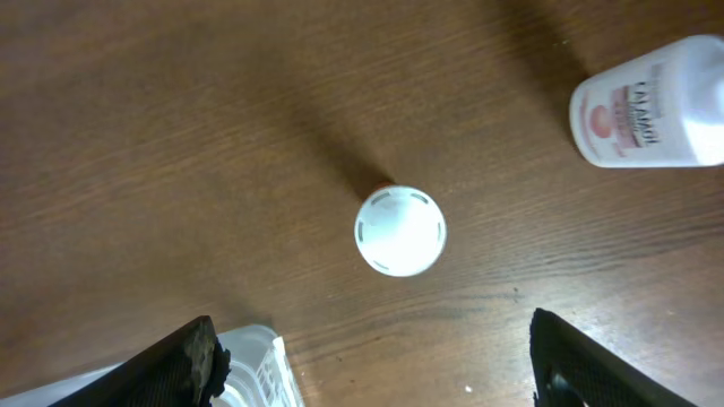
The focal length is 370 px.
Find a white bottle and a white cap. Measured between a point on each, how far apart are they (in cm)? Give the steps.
White bottle: at (647, 106), depth ≈ 18.8 cm
White cap: at (401, 230), depth ≈ 13.8 cm
Difference across the image ≈ 14.6 cm
Depth difference = 18.8 - 13.8 = 5.0 cm
Total distance = sqrt(difference across the image^2 + depth difference^2) = sqrt(14.6^2 + 5.0^2) = 15.4 cm
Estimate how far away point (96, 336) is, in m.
0.296
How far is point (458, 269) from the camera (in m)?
0.280
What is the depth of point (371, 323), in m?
0.287
